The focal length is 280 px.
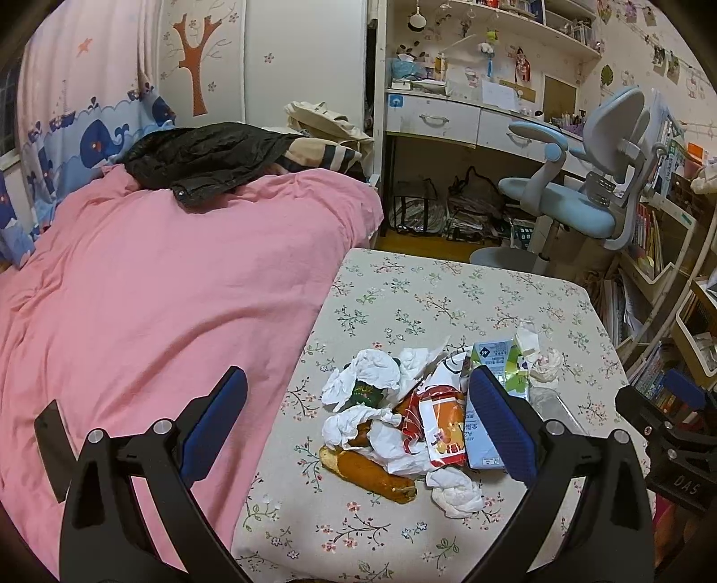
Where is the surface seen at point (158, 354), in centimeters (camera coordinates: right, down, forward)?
(-20.0, 6.4, 22.2)

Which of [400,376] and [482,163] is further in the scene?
[482,163]

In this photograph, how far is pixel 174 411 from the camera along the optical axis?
0.625 ft

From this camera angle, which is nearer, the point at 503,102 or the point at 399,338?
the point at 399,338

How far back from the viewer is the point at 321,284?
44.0 cm

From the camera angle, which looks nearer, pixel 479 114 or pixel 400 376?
pixel 400 376

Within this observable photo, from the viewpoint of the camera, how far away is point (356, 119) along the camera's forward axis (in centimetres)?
102.2

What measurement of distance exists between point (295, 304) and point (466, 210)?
1.39 meters

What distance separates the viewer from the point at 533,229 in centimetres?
134.0

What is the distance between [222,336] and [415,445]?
0.23 meters

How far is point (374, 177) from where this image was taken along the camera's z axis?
107.3 cm

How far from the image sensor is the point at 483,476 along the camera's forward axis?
0.20m

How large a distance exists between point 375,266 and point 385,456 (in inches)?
13.13

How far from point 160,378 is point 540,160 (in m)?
1.49

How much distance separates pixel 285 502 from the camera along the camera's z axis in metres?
0.18

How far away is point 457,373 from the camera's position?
0.26 m

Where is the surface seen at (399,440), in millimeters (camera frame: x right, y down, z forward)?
(38, 130, 215)
